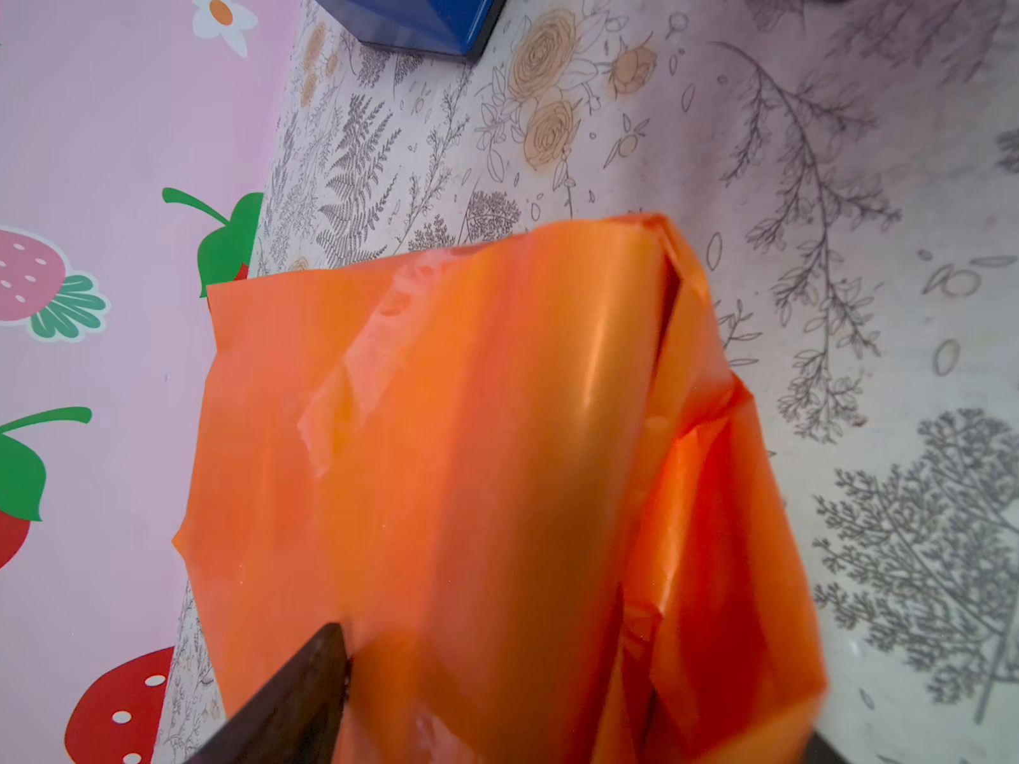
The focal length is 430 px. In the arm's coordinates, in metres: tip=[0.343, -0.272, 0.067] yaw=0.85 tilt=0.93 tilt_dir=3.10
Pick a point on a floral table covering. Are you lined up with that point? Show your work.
Floral table covering: pixel (892, 160)
Spot straight below the gripper: (631, 595)
Gap right in the image ~ 0.076 m
Gap up in the image ~ 0.106 m
Image right, in the arm's axes = (cos(yaw), sin(yaw)) = (cos(0.85), sin(0.85)) = (0.660, 0.751)
Image up, in the arm's axes = (-sin(yaw), cos(yaw)) = (-0.751, 0.660)
Move = gap right * image right + gap up * image up = 0.076 * (0.660, 0.751) + 0.106 * (-0.751, 0.660) = (-0.029, 0.127) m
New position = tip + move = (0.343, -0.272) + (-0.029, 0.127) = (0.314, -0.145) m
Distance to move = sqrt((-0.029)**2 + 0.127**2) = 0.130 m
Lined up (within 0.02 m)? 0.130 >= 0.02, so no
